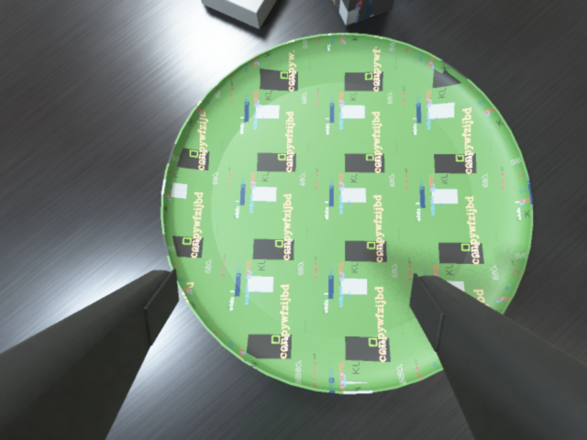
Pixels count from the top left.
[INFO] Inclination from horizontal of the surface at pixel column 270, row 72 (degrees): 21
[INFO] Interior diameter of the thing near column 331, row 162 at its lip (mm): 230
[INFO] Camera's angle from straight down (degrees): 11
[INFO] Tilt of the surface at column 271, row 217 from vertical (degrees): 90
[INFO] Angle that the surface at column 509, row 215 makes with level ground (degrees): 24
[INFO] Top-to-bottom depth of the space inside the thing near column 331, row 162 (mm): 15
